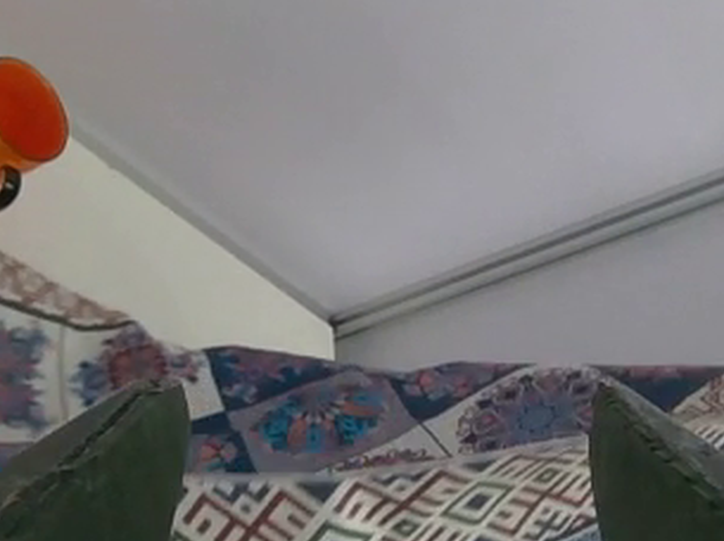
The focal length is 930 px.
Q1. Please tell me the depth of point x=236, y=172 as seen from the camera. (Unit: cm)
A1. 102.8cm

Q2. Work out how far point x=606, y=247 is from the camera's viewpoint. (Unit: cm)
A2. 102.3cm

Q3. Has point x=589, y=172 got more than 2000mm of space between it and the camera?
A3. no

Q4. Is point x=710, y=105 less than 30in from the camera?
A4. no

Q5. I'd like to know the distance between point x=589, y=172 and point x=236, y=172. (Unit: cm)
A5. 40.0cm

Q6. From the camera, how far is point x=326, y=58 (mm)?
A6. 889mm

